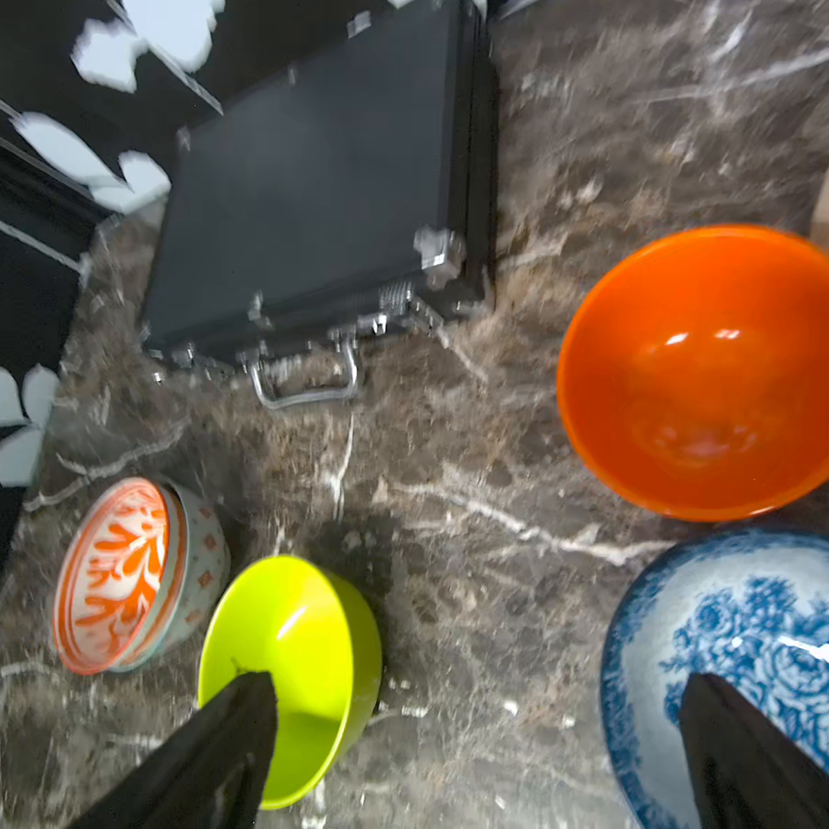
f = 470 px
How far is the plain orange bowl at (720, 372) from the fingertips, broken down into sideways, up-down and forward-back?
right: 11.1cm, up: 1.4cm and forward: 13.8cm
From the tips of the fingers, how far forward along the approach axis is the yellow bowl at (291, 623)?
14.7cm
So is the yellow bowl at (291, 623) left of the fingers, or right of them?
left
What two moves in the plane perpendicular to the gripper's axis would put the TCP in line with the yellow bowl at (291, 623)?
left: 11.5cm and down: 14.6cm
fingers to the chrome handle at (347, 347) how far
26.0cm
